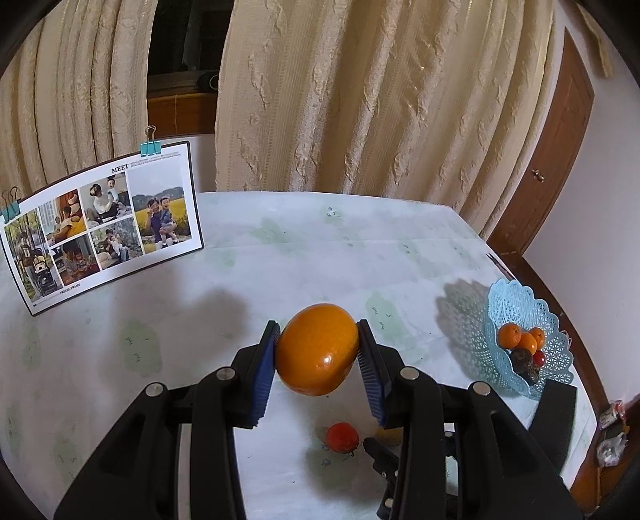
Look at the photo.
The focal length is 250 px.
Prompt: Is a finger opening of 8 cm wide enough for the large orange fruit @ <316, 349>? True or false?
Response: true

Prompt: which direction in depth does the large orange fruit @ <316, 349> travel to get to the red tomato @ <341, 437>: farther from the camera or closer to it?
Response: farther

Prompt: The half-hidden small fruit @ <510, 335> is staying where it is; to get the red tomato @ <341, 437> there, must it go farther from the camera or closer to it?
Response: farther

